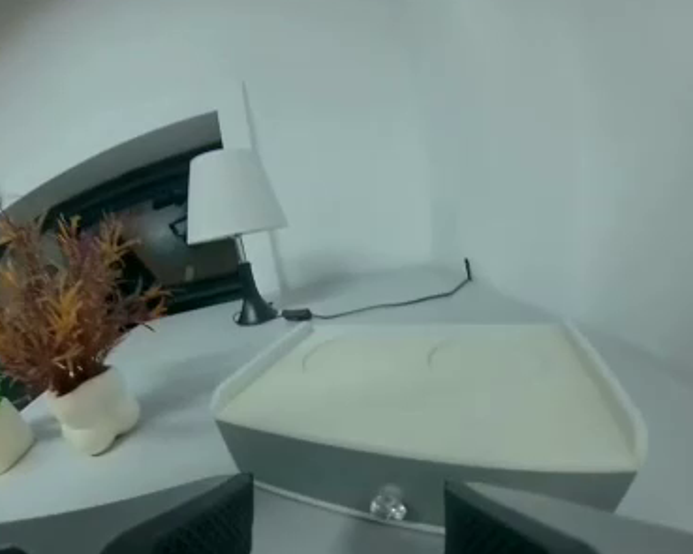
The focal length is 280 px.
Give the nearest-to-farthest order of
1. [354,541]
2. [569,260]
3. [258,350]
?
[354,541] < [258,350] < [569,260]

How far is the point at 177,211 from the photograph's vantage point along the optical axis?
1.12 meters

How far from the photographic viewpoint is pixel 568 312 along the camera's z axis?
562 millimetres

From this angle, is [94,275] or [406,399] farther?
[94,275]

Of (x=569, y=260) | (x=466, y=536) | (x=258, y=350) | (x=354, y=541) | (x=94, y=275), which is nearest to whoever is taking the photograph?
(x=466, y=536)

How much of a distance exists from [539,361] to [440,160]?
70.0cm

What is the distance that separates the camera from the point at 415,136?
0.83 meters

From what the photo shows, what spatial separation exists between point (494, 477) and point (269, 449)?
0.12 m

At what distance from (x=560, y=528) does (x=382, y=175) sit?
89.3 cm

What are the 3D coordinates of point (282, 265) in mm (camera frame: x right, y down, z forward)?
(-202, -39, 899)

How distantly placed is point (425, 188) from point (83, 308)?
863 millimetres

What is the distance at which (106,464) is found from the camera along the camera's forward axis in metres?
0.19

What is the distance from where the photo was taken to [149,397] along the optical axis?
32.2 centimetres

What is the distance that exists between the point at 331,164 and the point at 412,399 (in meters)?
0.81

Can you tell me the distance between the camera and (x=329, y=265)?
907mm

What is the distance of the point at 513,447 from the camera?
0.10 m

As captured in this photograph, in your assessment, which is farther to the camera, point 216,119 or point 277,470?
point 216,119

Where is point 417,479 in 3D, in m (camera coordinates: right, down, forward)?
(0.034, 0.093, 0.108)

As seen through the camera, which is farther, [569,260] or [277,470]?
[569,260]

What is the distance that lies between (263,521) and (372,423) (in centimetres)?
10.3

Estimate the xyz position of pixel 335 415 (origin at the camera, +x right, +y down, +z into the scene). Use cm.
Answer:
(-0.6, 7.6, 14.2)

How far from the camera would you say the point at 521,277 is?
1.822 ft

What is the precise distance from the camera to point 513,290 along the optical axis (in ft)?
1.84
